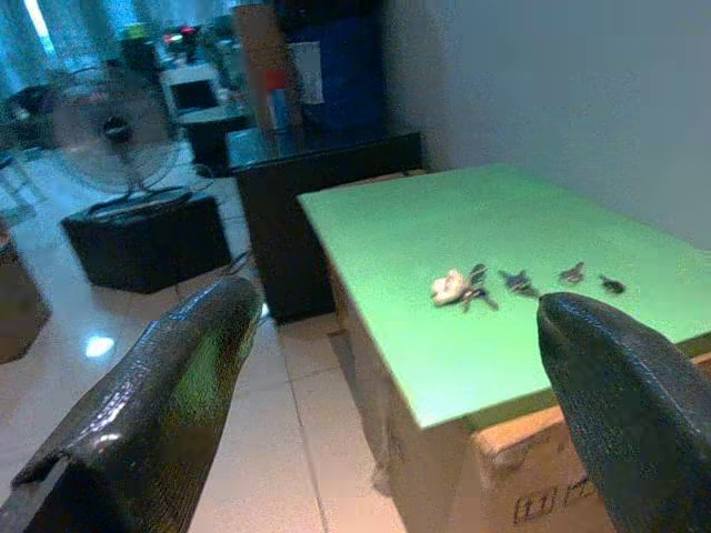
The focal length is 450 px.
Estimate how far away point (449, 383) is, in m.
0.423
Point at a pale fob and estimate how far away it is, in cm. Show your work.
Location: (448, 289)
Endpoints: (433, 299), (464, 278)
Size in the image = √((464 − 433)² + (299 − 278)²) = 37 px
True size ≈ 4.4 cm
Distance = focal length × true size ÷ size in the image = 450 × 4.4 ÷ 37 = 53.5 cm
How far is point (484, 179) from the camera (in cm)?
87.5
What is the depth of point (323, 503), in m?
0.883
